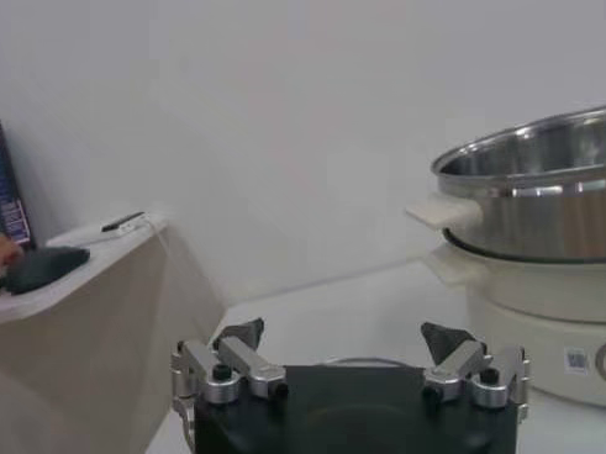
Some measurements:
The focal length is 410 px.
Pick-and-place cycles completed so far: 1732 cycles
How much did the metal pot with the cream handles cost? Can't tell from the photo.
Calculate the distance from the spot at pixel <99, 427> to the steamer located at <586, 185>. I'd say 106.7cm.
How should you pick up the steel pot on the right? Grip it by its handles, keeping it level.
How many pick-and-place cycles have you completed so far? I have completed 1732 cycles so far.
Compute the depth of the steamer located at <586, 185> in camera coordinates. Its depth is about 27.7cm.
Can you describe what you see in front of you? A steel pot with cream handles sits on a cream-coloured base on a white surface to the right, with a dark gripper in the foreground and a white ledge holding a few items on the left.
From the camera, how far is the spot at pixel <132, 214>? I'd say 79.9cm.
